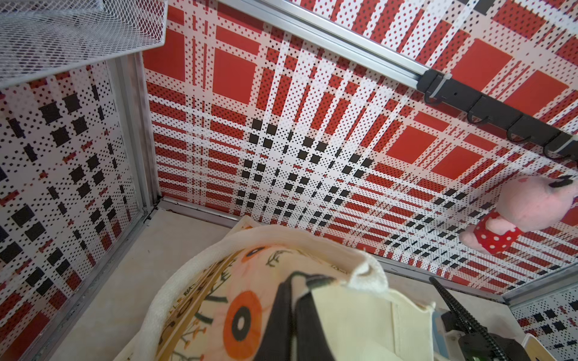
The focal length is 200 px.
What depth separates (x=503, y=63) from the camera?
0.309 metres

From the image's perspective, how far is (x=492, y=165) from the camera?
42.9cm

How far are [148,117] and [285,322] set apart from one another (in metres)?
0.459

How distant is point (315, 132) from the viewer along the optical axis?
1.352ft

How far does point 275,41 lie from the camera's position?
312 mm

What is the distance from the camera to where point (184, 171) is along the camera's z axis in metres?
0.493

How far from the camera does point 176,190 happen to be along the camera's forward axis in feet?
1.755

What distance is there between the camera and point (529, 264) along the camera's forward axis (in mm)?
626

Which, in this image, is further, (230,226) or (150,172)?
(230,226)

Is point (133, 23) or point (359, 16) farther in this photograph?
point (359, 16)

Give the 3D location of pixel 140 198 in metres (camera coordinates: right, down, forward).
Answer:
(-0.372, 0.046, 0.497)

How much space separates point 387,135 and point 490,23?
0.193 m

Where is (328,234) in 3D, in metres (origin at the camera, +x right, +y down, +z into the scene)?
(0.114, 0.162, 0.633)

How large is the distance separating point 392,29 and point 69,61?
0.366 metres

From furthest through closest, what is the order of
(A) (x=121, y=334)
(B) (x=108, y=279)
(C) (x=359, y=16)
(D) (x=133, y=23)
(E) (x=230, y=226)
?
(E) (x=230, y=226) > (B) (x=108, y=279) > (A) (x=121, y=334) > (C) (x=359, y=16) > (D) (x=133, y=23)

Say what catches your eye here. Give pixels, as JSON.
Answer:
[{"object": "canvas bag", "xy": [350, 316]}]

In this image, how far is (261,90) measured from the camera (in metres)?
0.363

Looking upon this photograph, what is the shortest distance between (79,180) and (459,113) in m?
0.652
